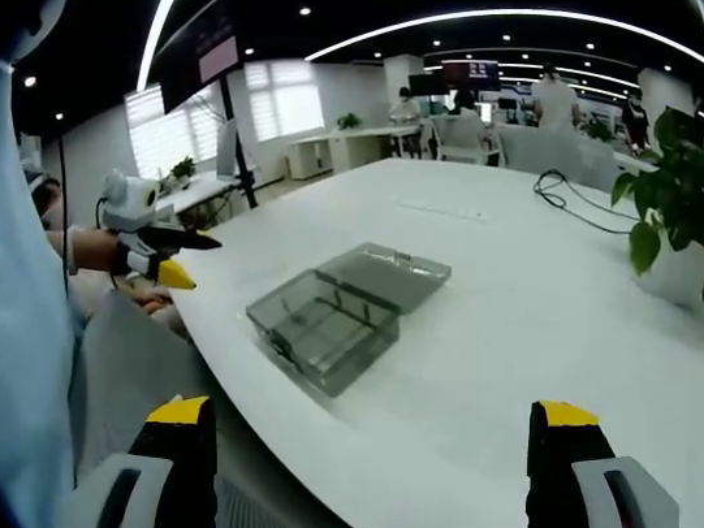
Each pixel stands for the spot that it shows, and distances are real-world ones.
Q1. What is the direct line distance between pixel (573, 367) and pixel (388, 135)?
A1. 4.356 m

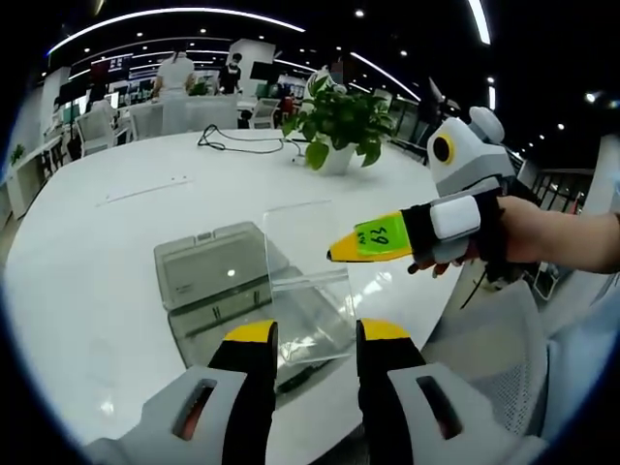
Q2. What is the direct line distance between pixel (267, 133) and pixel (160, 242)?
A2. 0.910 m

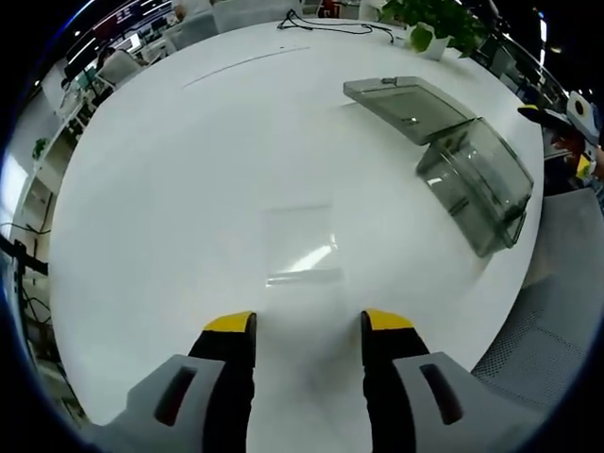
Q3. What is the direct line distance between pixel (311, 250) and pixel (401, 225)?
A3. 0.075 m

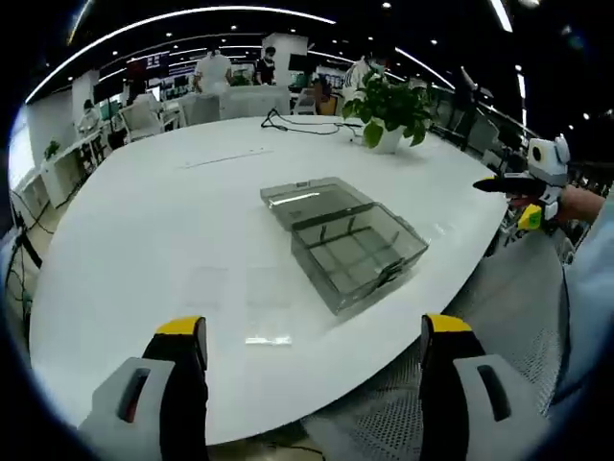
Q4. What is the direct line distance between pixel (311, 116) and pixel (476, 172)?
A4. 0.744 m

